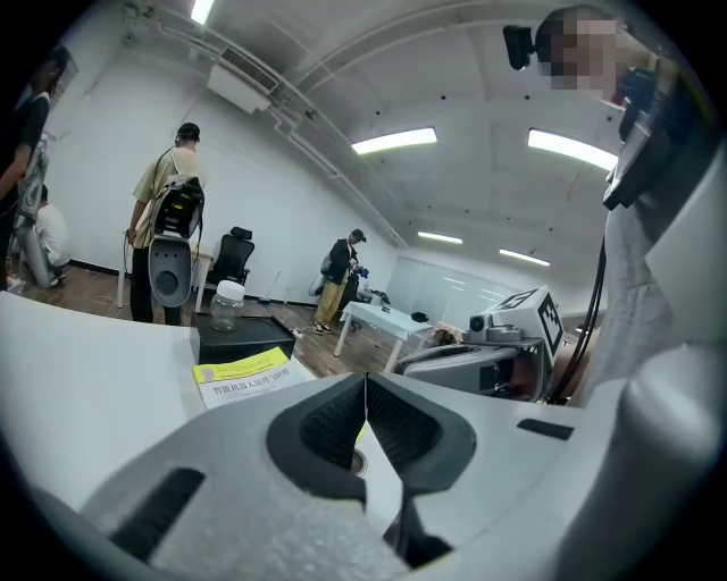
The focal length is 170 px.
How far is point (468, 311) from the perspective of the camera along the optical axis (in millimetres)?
4409

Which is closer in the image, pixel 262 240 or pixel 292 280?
pixel 262 240

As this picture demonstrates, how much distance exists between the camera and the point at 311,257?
11.839 ft

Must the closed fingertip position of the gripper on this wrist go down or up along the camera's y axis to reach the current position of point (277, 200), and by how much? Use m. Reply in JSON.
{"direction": "up", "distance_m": 1.649}

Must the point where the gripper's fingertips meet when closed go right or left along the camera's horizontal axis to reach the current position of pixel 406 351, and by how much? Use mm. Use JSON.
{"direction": "right", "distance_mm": 886}

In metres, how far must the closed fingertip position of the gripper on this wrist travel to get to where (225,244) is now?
2.931

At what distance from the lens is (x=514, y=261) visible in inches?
156.56

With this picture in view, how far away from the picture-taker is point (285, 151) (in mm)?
2472

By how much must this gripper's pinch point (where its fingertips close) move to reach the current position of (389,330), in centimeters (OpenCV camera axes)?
(25.3, 38.0, 160.9)

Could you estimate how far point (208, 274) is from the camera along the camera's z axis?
1897mm

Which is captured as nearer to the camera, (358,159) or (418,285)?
(358,159)

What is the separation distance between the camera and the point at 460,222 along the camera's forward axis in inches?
171.95

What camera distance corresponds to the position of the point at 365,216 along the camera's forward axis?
451.1 centimetres

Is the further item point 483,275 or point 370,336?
point 483,275

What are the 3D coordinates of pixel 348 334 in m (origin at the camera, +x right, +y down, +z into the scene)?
(-0.286, 0.849, 3.122)

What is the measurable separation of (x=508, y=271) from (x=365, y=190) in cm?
450.6

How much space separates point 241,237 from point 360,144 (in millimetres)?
2241

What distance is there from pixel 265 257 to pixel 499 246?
6.050 meters

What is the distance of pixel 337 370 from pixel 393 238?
4.831 metres

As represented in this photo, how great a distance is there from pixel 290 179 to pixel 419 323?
10.991ft

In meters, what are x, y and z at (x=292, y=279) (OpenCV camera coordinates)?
(-1.470, -0.186, 3.400)

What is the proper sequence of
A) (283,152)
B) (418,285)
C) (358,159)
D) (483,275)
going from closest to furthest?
(283,152)
(358,159)
(483,275)
(418,285)

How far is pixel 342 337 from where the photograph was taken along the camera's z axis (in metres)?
2.113

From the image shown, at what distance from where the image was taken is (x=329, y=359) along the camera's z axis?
2027mm

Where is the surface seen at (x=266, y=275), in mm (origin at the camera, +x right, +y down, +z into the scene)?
(-1806, -252, 2942)

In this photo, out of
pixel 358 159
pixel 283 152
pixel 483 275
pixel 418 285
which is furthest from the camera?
pixel 418 285

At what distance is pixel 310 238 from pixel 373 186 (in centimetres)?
211.8
